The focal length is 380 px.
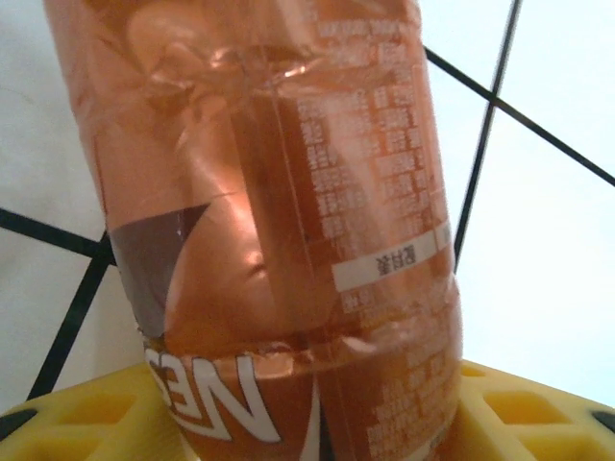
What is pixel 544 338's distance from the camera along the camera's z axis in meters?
0.14

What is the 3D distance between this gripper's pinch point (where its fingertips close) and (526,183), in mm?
111

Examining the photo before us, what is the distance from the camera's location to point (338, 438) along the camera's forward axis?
0.05 meters

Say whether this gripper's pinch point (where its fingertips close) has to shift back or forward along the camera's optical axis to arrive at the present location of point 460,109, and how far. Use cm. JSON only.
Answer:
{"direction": "forward", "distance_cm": 4.1}

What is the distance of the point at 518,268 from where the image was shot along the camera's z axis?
0.14 metres

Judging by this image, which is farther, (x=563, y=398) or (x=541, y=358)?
(x=541, y=358)

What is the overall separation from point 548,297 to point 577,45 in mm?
110

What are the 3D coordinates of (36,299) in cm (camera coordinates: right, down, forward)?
(-5.9, 1.5, 8.3)

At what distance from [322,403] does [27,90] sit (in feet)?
0.30

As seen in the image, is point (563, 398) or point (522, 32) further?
point (522, 32)

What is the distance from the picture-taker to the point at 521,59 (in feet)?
0.49

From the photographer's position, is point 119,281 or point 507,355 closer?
point 119,281

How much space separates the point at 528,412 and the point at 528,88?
0.13 metres

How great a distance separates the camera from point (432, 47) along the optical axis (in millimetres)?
132

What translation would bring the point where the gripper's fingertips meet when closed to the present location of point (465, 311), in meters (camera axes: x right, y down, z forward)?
(0.053, -0.007, 0.034)

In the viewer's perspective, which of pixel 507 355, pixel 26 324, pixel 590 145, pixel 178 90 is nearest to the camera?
pixel 178 90

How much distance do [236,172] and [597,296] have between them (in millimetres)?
169

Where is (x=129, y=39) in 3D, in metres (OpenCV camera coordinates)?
(-0.024, -0.026, 0.051)

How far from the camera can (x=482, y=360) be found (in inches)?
5.09

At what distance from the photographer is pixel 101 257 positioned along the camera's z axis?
0.09 meters

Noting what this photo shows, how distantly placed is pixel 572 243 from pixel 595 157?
4.2cm

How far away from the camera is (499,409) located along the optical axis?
0.07 meters

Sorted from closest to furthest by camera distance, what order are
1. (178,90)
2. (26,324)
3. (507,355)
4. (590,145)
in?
(178,90) < (26,324) < (507,355) < (590,145)

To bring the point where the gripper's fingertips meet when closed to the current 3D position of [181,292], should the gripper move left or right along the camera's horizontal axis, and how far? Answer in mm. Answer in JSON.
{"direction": "left", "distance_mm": 19}

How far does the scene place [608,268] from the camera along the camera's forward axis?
0.521ft

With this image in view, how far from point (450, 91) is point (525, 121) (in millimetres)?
38

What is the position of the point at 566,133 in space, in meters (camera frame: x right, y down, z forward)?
(0.108, -0.041, 0.156)
